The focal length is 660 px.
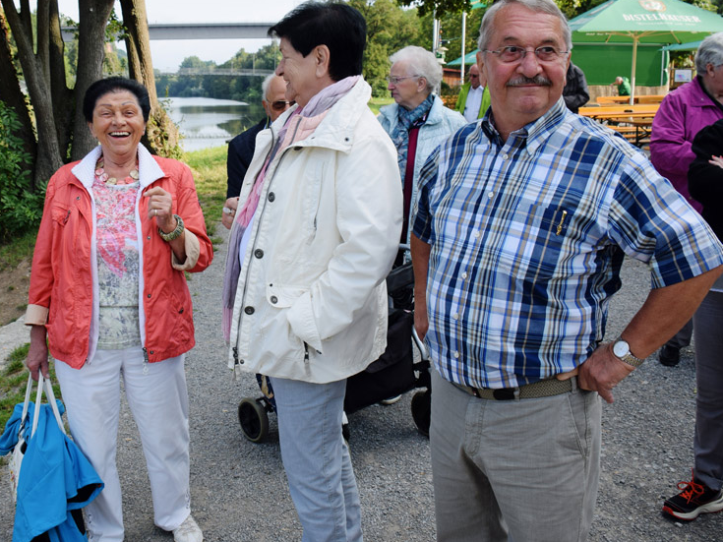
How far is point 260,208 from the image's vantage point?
2.22 meters

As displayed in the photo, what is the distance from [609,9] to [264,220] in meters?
13.2

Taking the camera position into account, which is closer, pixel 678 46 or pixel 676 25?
pixel 676 25

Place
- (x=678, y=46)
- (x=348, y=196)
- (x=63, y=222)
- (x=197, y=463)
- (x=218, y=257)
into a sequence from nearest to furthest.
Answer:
(x=348, y=196) < (x=63, y=222) < (x=197, y=463) < (x=218, y=257) < (x=678, y=46)

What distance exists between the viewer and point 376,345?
247cm

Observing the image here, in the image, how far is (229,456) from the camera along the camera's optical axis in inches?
147

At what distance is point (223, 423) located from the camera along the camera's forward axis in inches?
162

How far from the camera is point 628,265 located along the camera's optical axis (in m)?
7.18

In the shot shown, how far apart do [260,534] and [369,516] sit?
0.52m

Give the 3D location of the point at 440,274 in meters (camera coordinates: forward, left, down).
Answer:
(1.98, -0.24, 0.01)

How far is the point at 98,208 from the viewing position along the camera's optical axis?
275 cm

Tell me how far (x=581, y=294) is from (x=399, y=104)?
289cm

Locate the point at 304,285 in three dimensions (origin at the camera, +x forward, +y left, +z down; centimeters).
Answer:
(219, 19, 5)

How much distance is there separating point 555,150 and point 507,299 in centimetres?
43

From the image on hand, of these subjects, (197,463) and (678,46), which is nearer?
(197,463)

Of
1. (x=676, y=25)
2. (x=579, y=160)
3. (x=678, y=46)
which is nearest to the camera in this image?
(x=579, y=160)

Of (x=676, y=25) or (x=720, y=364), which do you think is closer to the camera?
(x=720, y=364)

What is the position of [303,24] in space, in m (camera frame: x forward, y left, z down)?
(2.19, 0.19, -0.83)

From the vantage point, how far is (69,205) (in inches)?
107

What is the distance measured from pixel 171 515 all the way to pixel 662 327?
2.32 meters

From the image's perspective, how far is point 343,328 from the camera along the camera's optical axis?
2.15 metres

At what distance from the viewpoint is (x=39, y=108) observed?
8644mm

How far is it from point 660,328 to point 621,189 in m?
0.40
